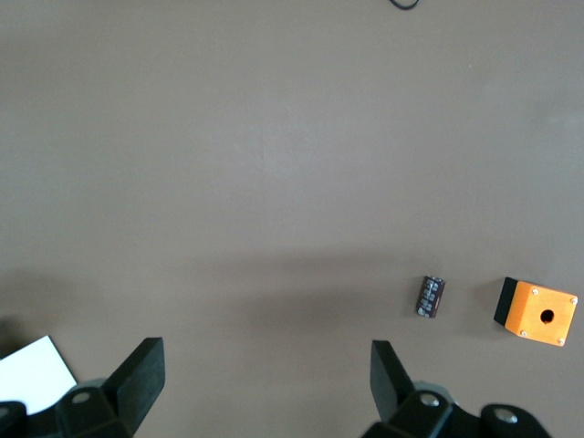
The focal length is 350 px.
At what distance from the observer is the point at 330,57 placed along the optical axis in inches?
21.40

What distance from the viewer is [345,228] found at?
1.861 ft

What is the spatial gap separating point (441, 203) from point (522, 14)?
312mm

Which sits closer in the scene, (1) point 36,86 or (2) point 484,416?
(2) point 484,416

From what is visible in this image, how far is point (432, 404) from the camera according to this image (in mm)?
101

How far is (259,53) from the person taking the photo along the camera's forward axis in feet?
1.781

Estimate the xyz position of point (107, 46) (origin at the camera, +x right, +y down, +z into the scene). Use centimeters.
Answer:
(-29.0, -27.0, 54.2)

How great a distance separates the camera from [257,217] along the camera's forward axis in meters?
0.566

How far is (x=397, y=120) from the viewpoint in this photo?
1.811 feet

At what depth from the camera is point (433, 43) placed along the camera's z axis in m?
0.541

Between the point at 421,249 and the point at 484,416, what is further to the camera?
the point at 421,249

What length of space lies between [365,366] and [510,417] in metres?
0.533

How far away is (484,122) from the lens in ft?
1.812

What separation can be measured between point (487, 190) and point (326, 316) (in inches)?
12.98

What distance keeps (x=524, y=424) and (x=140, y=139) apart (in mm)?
582

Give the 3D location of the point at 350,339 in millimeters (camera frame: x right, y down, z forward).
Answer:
(94, 198, 584)

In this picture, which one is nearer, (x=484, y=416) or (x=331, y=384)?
(x=484, y=416)
